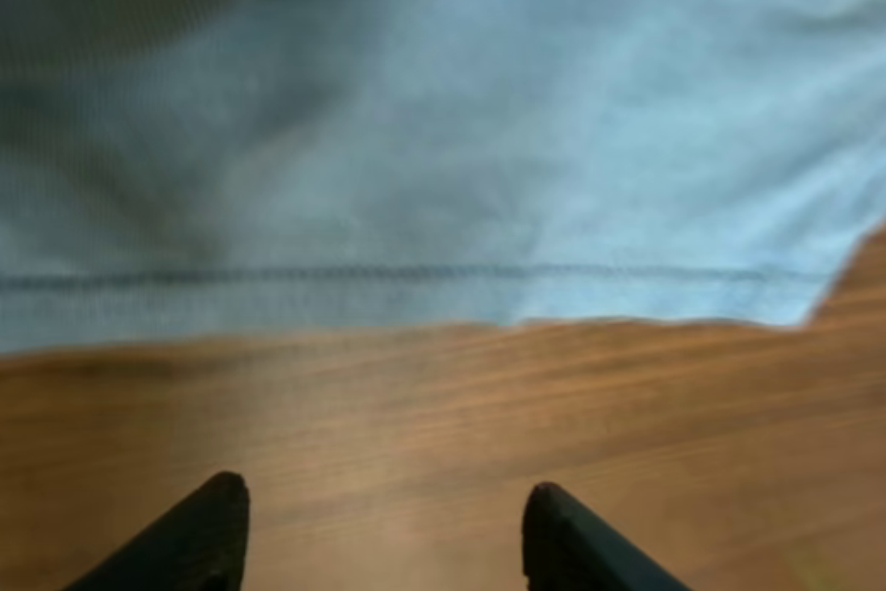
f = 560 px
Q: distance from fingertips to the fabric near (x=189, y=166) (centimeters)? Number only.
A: 6.9
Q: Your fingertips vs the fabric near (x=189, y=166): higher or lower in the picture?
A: lower
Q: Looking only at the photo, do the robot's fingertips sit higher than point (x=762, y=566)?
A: yes
